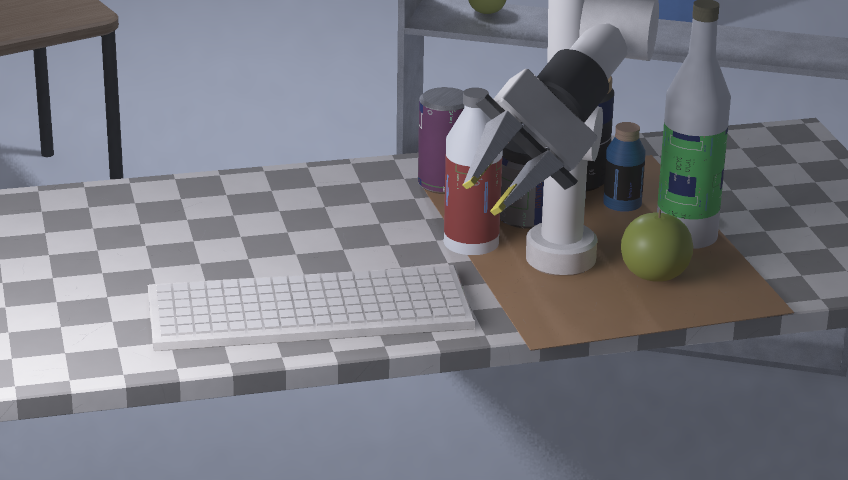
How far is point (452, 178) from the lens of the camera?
7.967 ft

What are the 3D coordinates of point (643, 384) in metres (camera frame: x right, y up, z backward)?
(0.403, -0.265, -3.777)

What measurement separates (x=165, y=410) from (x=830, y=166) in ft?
4.749

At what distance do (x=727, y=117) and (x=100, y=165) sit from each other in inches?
93.39

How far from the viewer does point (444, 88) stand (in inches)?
102.20

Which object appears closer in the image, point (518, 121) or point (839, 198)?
point (518, 121)

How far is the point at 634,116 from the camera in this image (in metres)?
4.823

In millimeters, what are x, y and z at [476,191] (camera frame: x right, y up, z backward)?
(62, 57, -2424)

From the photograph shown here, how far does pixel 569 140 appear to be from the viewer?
199.9 cm

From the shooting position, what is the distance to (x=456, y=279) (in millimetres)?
2384

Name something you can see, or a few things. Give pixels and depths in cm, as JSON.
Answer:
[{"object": "bottle", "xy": [624, 169], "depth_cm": 254.4}]

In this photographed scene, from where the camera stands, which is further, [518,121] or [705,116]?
[705,116]

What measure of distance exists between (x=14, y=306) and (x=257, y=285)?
0.906 feet

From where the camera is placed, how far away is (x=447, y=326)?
7.553ft

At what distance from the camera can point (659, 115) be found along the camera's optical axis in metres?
4.831

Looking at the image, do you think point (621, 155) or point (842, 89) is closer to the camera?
point (621, 155)

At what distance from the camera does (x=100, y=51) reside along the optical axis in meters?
5.112

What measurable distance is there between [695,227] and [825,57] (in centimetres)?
123.0
